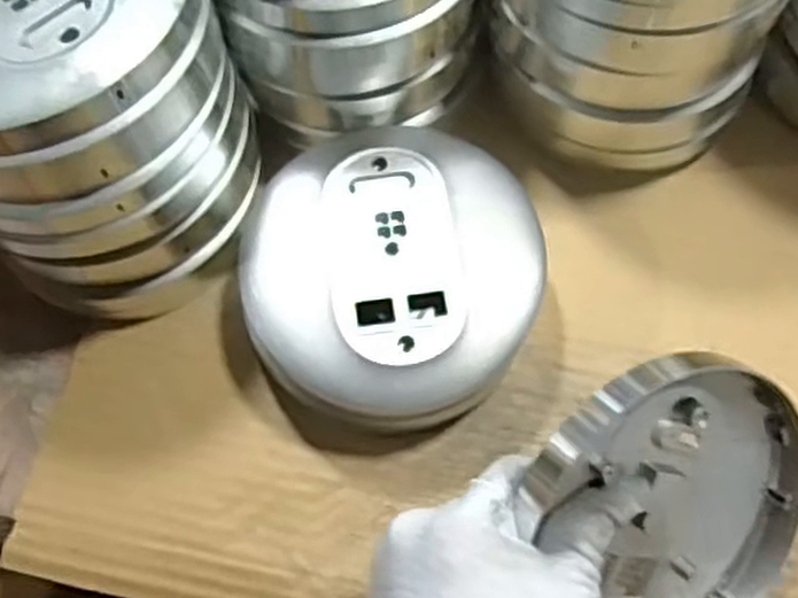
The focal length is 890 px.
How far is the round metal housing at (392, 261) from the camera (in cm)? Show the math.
Endpoints: (237, 278), (547, 278)
Real span ~ 14.5 cm
Apparent span = 547 - 237 = 310 px
Distance = focal length * real span / apparent span = 890 * 14.5 / 310 = 41.6 cm
